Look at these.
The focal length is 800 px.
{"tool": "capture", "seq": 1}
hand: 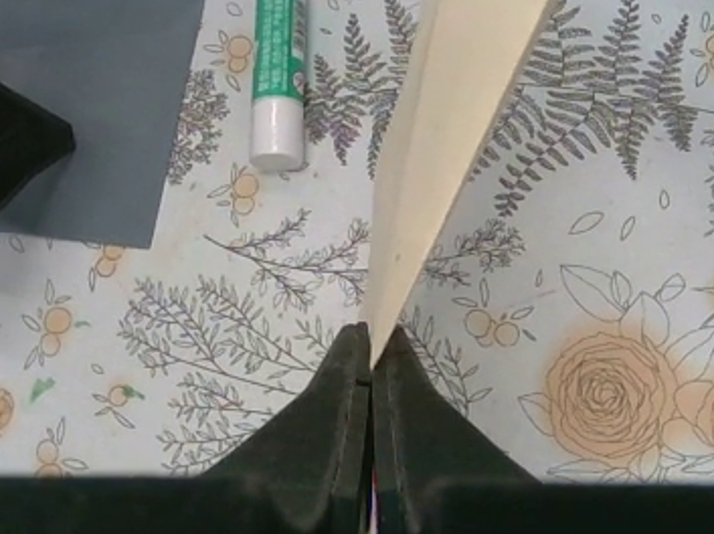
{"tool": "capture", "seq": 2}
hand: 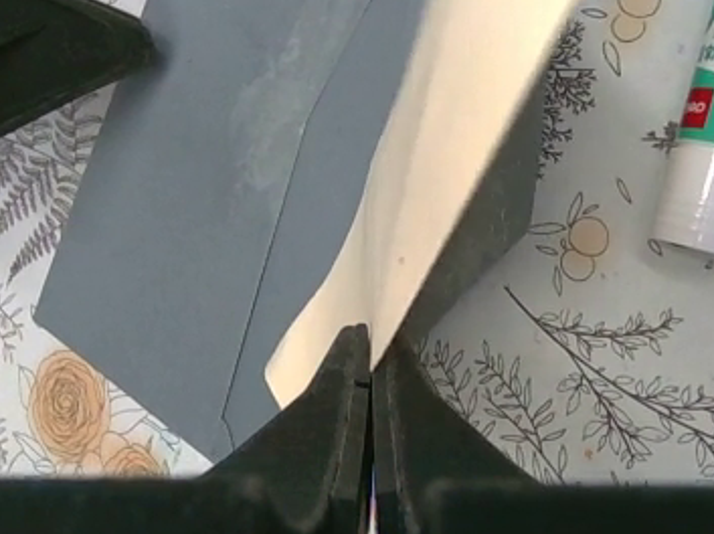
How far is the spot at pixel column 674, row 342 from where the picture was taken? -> Approx. 0.185 m.
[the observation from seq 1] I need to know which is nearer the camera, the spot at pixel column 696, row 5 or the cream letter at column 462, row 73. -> The cream letter at column 462, row 73.
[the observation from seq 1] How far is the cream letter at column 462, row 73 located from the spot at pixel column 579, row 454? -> Approx. 0.171 m.
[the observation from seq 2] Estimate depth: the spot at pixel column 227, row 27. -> Approx. 0.254 m.
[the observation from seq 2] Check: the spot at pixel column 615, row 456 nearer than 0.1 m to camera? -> No.
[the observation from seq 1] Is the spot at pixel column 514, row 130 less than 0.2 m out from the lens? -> No.
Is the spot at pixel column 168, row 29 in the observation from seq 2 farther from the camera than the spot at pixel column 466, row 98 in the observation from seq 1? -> Yes.
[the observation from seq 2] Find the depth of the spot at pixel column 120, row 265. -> Approx. 0.275 m.
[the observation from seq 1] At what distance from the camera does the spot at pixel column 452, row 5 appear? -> Approx. 0.124 m.
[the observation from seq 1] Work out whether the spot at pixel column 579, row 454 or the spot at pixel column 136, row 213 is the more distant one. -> The spot at pixel column 136, row 213.
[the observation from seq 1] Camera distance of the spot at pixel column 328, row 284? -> Approx. 0.290 m.
